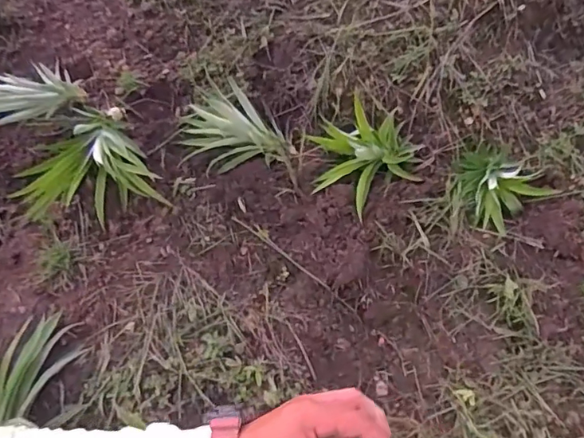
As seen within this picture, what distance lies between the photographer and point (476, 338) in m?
1.331

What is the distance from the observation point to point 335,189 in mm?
1522

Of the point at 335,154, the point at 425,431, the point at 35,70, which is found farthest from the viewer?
the point at 35,70

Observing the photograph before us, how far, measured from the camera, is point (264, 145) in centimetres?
154.2

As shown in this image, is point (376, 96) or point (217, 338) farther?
point (376, 96)

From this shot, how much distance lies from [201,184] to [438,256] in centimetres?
73.8

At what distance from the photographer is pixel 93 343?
136.6cm

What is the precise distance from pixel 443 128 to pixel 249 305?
81.0 centimetres

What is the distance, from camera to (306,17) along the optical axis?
1772 millimetres

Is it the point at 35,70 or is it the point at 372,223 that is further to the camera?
the point at 35,70

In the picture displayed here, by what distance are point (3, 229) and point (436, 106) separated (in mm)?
1378

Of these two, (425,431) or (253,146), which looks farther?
(253,146)

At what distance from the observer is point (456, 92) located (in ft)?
5.216

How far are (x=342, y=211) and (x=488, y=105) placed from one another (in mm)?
594

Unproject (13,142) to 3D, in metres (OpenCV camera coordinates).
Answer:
(-0.870, -0.241, 1.643)

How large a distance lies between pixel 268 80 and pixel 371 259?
693 mm

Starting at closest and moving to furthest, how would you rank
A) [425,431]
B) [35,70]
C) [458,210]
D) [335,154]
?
[425,431] < [458,210] < [335,154] < [35,70]

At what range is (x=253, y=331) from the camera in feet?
4.464

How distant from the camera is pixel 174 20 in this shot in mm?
1821

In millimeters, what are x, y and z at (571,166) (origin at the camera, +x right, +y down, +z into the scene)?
(836, -156, 1466)

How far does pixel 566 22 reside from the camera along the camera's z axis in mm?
1645

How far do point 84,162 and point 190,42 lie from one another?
614 mm

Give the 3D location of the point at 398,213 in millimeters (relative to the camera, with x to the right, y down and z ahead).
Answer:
(308, -15, 1442)
